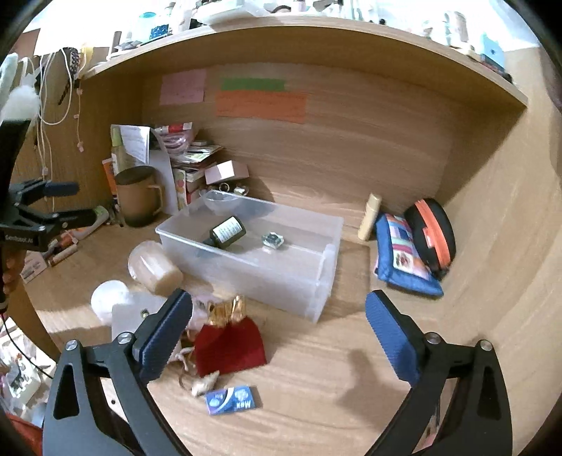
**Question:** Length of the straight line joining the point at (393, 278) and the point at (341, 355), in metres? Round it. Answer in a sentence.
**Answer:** Taking depth into account, the point at (393, 278) and the point at (341, 355) are 0.14 m apart.

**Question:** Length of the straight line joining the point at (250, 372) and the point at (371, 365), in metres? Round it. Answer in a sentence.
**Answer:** Taking depth into account, the point at (250, 372) and the point at (371, 365) are 0.15 m apart.

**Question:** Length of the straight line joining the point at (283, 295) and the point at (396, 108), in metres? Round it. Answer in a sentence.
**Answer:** Taking depth into account, the point at (283, 295) and the point at (396, 108) are 0.39 m apart.

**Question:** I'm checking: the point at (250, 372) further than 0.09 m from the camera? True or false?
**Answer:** True.

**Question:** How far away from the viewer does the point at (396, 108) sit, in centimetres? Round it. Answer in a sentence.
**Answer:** From the viewpoint of this photo, the point at (396, 108) is 32 cm away.

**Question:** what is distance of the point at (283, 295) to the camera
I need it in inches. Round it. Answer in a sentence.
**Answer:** Along the camera's viewing axis, the point at (283, 295) is 10 in out.

